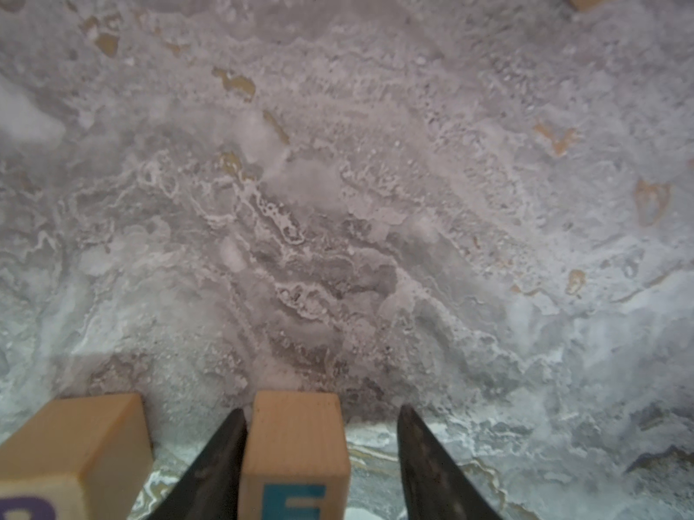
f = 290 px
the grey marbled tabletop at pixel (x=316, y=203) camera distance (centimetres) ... 9
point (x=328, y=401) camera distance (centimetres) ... 10
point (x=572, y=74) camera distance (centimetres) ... 9
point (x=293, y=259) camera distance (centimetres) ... 9
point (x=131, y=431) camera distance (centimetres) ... 9
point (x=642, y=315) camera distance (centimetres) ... 12
